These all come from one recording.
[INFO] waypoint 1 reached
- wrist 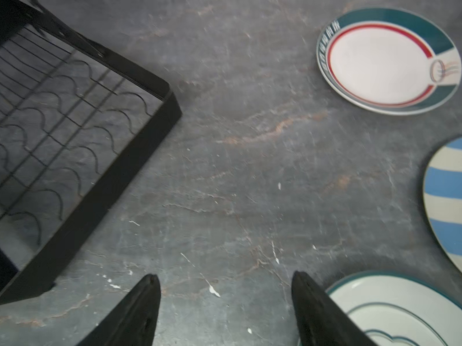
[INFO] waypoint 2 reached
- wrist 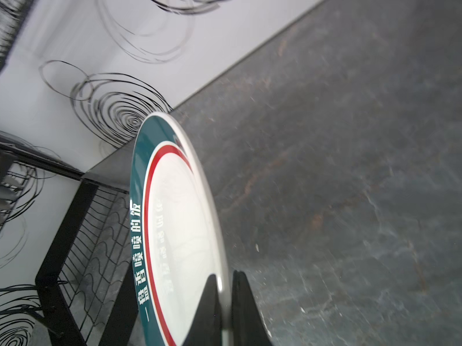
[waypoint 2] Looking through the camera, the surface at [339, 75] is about 29 centimeters away.
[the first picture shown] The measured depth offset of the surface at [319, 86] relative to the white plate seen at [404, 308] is 10 centimeters.
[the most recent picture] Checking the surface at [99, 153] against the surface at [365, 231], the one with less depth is the surface at [365, 231].
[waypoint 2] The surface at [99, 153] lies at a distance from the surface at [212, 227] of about 86 centimeters.
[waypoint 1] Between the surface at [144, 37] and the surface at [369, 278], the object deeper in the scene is the surface at [144, 37].
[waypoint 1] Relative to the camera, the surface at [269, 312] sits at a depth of 22 centimeters.
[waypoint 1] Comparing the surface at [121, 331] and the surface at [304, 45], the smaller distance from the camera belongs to the surface at [121, 331].
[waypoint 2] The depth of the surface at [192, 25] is 42 centimeters.
